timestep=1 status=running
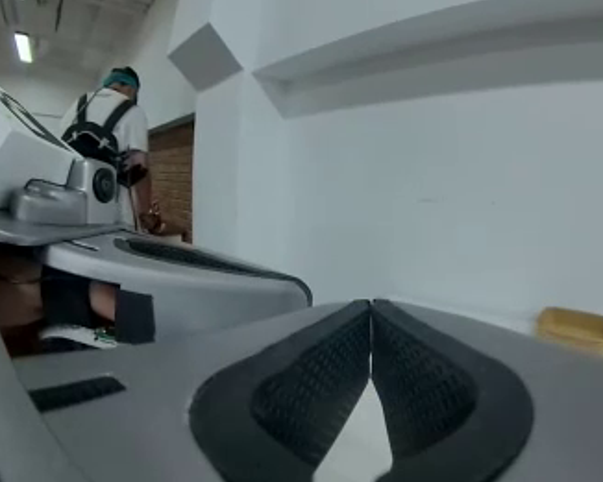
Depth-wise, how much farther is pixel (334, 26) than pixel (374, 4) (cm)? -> 10.2cm
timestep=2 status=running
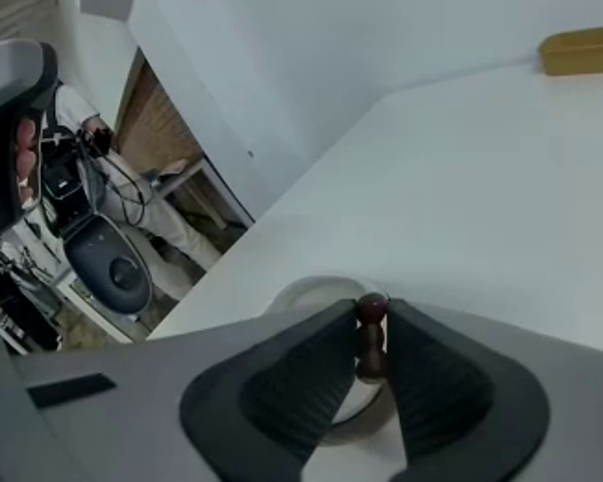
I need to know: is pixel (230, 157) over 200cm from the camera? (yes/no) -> no
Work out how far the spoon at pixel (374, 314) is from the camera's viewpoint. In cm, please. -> 11.1cm
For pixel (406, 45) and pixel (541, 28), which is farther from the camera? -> pixel (406, 45)
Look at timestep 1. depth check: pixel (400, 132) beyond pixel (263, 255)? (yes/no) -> no
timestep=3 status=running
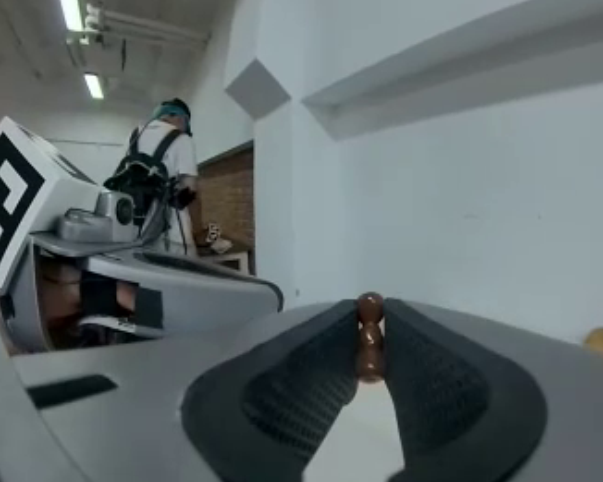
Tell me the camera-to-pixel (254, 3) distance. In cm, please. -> 97.4cm
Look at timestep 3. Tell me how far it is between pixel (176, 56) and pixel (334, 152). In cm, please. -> 398.4cm
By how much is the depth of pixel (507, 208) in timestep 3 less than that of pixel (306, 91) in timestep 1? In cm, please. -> 39.6cm
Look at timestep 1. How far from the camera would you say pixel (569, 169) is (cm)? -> 42.5cm
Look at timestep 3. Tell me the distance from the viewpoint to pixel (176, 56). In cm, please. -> 360.2cm
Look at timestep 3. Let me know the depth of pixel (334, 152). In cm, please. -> 112.3cm
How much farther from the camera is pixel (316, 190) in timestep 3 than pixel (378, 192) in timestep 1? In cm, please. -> 30.7cm
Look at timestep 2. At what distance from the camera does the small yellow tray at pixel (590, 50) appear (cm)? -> 19.9cm
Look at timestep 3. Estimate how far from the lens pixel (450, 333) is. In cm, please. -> 7.9cm
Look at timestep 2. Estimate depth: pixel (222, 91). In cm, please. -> 89.3cm
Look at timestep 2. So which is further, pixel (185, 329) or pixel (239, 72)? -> pixel (239, 72)
